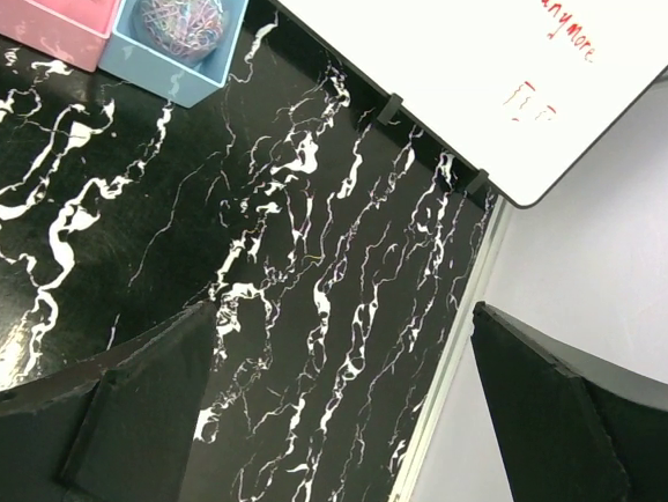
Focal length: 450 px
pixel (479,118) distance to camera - 48.4 cm.
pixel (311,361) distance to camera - 43.6 cm.
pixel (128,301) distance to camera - 35.1 cm.
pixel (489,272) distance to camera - 57.9 cm.
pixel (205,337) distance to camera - 14.2 cm.
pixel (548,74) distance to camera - 47.3 cm.
